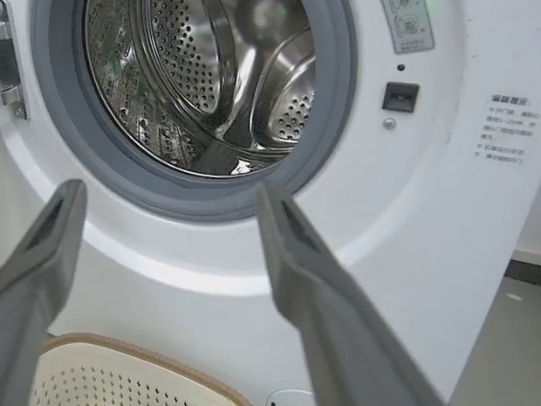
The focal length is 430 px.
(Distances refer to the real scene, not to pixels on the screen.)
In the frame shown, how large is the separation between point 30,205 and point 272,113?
443 mm

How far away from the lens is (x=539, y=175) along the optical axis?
335 millimetres

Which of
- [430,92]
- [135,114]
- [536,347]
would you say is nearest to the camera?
[430,92]

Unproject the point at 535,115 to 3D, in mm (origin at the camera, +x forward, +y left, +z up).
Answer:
(316, -167, 57)

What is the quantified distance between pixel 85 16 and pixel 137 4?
320 millimetres

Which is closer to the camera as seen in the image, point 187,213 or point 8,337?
point 8,337

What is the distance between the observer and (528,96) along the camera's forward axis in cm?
31.0

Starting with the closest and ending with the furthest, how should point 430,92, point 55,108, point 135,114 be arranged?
point 430,92 < point 55,108 < point 135,114

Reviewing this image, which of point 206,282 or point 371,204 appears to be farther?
point 206,282

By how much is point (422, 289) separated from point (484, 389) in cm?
42.0

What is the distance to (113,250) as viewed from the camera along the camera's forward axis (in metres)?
0.510

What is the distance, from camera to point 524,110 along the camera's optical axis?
1.034 feet

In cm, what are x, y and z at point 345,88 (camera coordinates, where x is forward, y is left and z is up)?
(35.4, -5.8, 9.0)

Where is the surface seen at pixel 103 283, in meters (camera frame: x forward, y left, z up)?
(0.537, 0.215, -0.107)

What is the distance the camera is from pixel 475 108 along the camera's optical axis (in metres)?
0.321

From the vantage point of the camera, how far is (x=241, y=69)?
749mm

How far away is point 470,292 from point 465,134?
137 mm

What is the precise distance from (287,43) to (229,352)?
484mm

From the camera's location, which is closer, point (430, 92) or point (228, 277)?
point (430, 92)

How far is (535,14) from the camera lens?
0.286 metres

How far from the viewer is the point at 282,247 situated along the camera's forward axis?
0.091m

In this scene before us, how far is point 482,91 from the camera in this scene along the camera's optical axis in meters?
0.315

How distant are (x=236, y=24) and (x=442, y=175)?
1.614ft
